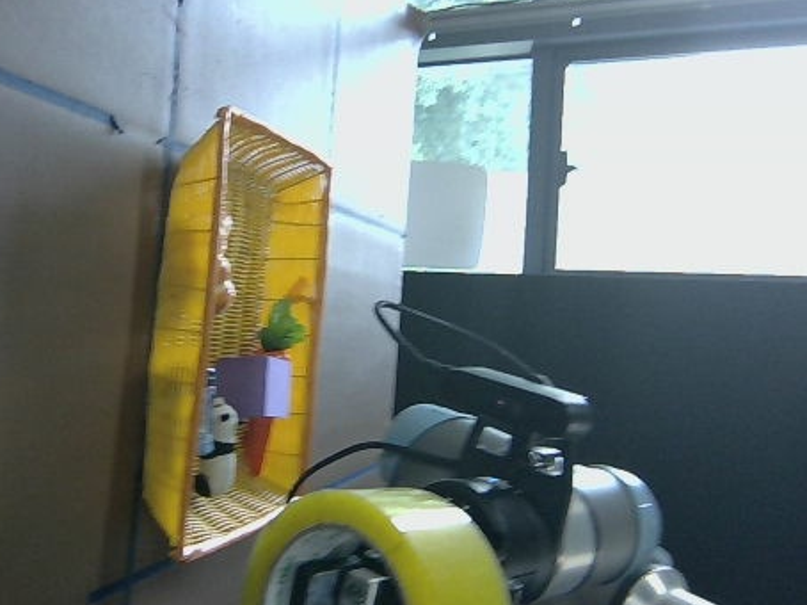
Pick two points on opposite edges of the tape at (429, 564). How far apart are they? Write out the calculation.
Actual size ~ 12.7 cm
Opposite edges: (244, 588), (505, 588)
Size in pixels = 505 - 244 = 261 px
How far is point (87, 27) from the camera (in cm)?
66.0
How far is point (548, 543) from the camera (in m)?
0.48
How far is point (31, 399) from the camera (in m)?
0.61
